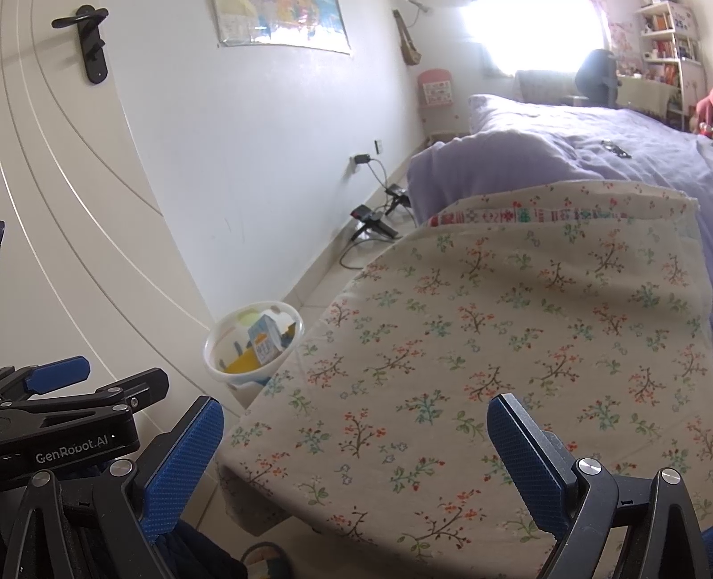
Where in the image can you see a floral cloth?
[512,334]

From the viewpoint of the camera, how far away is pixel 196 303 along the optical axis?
1.962ft

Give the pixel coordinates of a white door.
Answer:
[67, 200]

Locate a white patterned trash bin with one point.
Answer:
(222, 372)

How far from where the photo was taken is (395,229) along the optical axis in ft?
4.99

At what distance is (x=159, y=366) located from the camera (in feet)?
1.59

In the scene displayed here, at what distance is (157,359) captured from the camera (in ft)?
1.59

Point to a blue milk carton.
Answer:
[265, 341]
